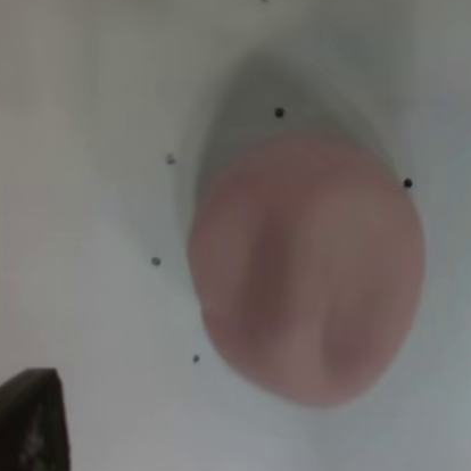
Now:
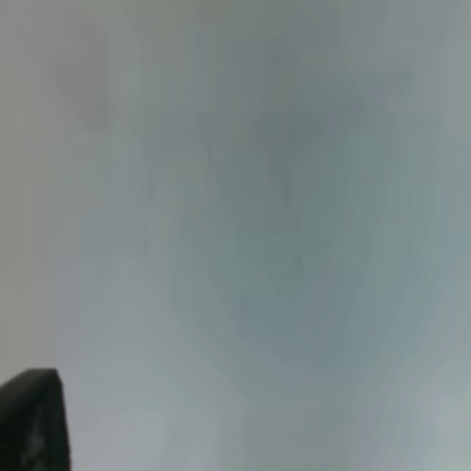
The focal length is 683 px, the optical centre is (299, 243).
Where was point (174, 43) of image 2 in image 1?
out of view
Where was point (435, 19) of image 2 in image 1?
out of view
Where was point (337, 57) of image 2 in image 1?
out of view
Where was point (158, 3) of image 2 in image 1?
out of view
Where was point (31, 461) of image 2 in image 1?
on the gripper
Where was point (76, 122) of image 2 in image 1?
out of view
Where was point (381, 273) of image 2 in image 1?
out of view
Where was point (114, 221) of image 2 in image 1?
[97, 175]
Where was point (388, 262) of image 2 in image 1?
out of view
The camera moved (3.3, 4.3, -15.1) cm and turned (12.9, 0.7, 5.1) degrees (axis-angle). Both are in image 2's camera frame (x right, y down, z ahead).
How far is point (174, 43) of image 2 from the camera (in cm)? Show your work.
Same point in image 1: out of view, so can't triangulate
Depth ~ 34.5 cm
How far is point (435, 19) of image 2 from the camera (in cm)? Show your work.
Same point in image 1: out of view, so can't triangulate
Depth ~ 34.5 cm
